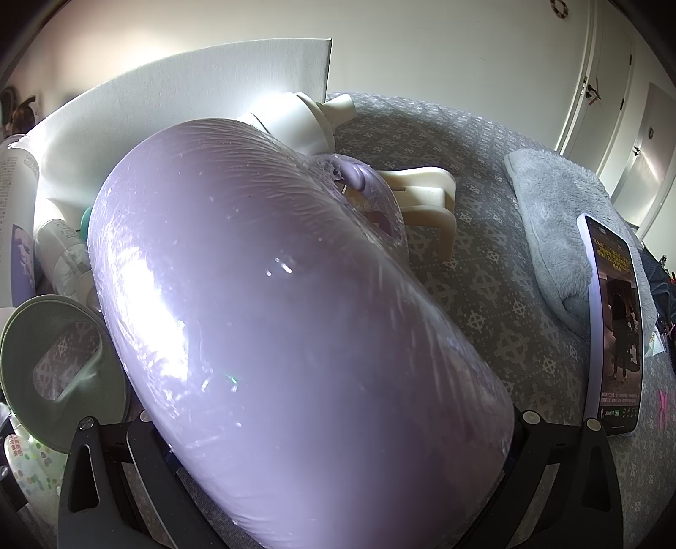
[INFO] viewer distance to the spot at column 415, row 416: 5 cm.
[INFO] the spot at column 412, row 73 observed depth: 89 cm.
[INFO] the spot at column 437, row 76 vs the spot at column 298, row 482 nearer camera: The spot at column 298, row 482.
[INFO] distance from camera to the spot at column 347, row 79: 89 cm.
[INFO] the spot at column 440, row 73 observed depth: 89 cm.
